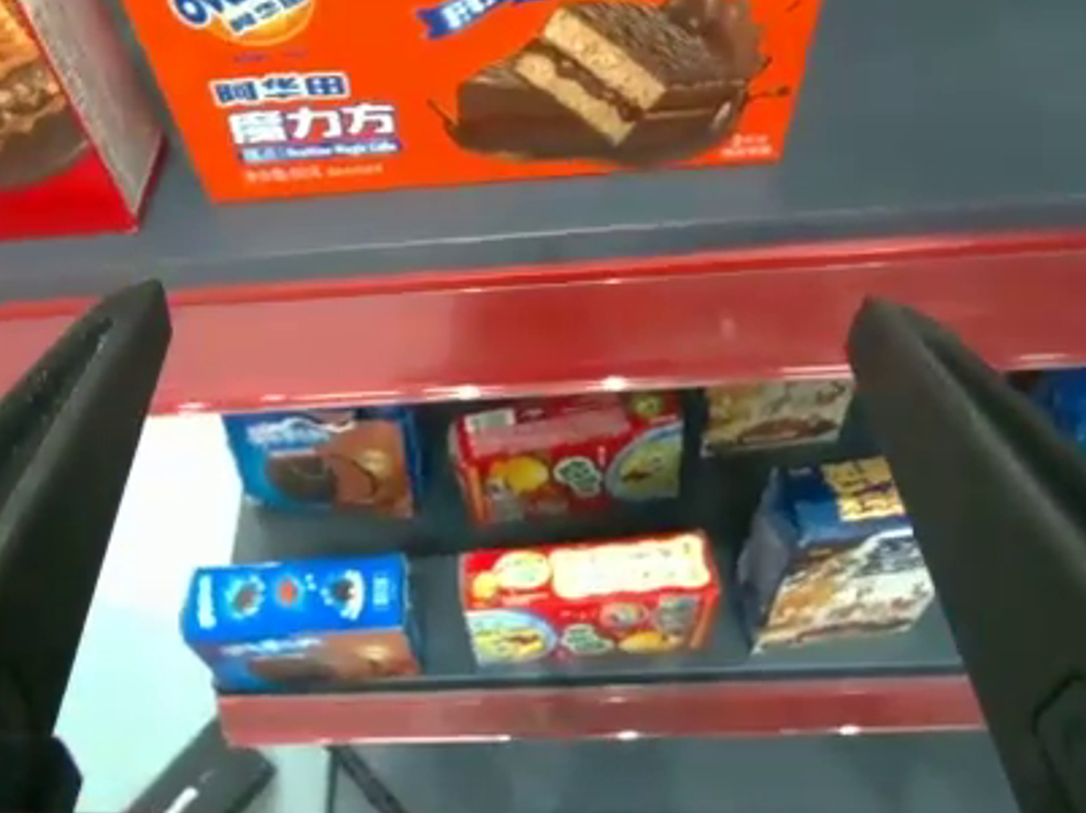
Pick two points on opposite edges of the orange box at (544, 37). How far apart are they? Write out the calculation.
Real size: about 16.4 cm
Endpoints: (139, 37), (809, 37)
Size in pixels = 809 - 139 = 670 px
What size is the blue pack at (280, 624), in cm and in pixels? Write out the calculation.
Real size: about 13.4 cm
Endpoints: (182, 633), (408, 613)
Size in pixels = sqrt((408 - 182)^2 + (633 - 613)^2) = 227 px
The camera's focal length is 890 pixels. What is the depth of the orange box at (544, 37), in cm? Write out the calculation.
Depth = focal length * real size / size in pixels = 890 * 16.4 / 670 = 21.8 cm
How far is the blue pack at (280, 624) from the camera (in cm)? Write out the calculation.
Depth = focal length * real size / size in pixels = 890 * 13.4 / 227 = 52.5 cm
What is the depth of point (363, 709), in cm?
57.1
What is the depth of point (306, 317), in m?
0.245
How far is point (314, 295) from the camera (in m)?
0.242
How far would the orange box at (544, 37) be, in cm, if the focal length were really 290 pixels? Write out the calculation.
Depth = focal length * real size / size in pixels = 290 * 16.4 / 670 = 7.1 cm
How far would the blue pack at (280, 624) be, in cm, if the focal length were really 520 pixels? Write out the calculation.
Depth = focal length * real size / size in pixels = 520 * 13.4 / 227 = 30.7 cm
